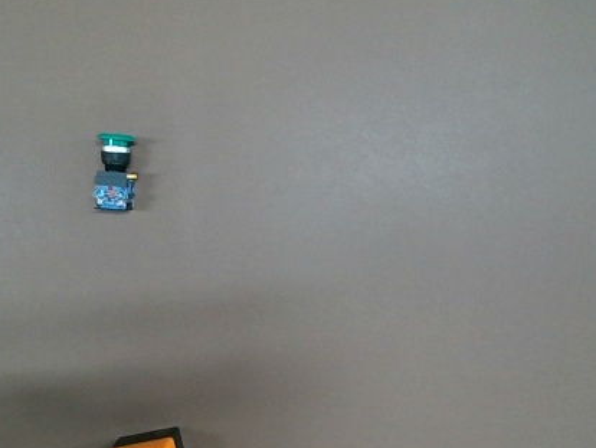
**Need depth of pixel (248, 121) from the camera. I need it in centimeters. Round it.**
60

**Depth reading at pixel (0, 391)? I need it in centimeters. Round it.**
61

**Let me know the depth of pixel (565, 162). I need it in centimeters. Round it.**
60

